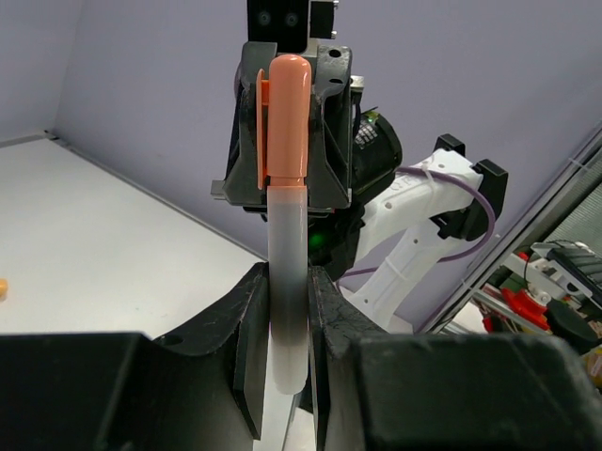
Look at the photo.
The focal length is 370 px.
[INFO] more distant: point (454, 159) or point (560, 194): point (560, 194)
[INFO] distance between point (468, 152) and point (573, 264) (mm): 282
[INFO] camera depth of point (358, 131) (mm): 296
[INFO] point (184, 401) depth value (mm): 43
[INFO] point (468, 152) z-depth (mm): 755
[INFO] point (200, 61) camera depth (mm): 771
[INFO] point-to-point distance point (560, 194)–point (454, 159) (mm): 469
